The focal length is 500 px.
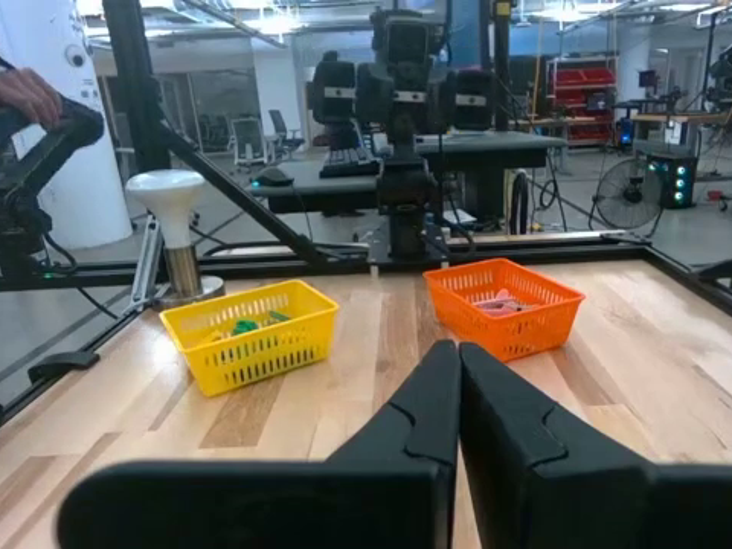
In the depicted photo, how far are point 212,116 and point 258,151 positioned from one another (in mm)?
515

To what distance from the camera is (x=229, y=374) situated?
464mm

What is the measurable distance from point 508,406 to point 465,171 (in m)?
1.162

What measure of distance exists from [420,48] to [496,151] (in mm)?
686

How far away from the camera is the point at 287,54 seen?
443.5 centimetres

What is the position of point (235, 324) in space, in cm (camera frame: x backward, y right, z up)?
(-55.5, -14.1, -5.4)

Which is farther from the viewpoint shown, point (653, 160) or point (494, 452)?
point (653, 160)

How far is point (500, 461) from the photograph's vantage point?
0.068 m

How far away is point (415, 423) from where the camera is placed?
6.8 cm

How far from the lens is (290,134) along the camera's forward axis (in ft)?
15.257

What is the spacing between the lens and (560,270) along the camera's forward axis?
71.8cm

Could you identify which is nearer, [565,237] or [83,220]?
[565,237]

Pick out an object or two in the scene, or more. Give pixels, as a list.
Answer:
- pink staple remover (499, 305)

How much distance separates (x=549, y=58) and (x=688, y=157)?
5.222 ft

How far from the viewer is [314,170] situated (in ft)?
4.735

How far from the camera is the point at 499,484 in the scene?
0.229 feet

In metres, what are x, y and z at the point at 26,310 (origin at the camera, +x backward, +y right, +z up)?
(-3.214, -2.070, -0.221)

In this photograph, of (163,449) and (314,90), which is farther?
(314,90)
